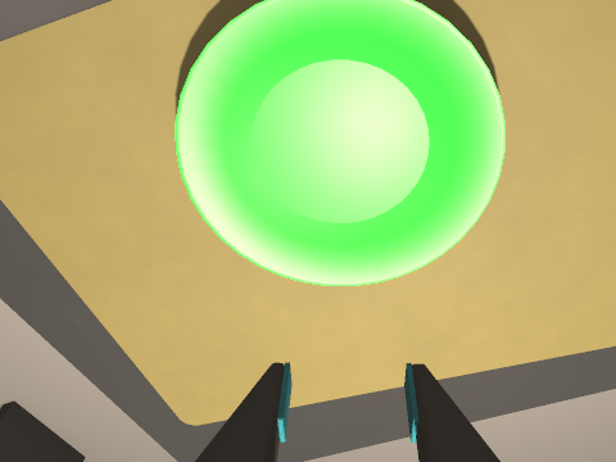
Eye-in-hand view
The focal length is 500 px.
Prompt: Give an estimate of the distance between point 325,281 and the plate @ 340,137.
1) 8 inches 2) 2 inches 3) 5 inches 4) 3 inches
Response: 3

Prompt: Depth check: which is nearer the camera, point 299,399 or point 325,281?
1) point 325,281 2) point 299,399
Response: 1

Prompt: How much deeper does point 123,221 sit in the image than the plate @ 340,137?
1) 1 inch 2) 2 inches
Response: 2

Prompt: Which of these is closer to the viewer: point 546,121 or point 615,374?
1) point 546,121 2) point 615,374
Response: 1

